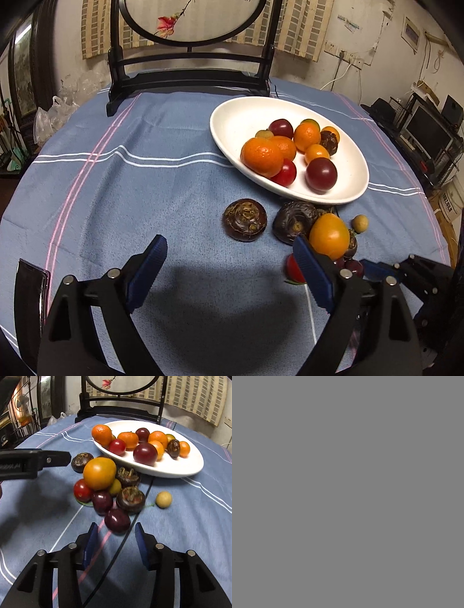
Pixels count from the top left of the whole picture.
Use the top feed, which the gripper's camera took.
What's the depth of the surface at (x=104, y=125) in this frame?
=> approx. 258 mm
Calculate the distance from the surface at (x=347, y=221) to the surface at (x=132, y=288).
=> approx. 232 mm
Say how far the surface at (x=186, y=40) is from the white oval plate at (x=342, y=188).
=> approx. 392 mm
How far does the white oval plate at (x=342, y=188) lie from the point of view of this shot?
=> approx. 213 mm
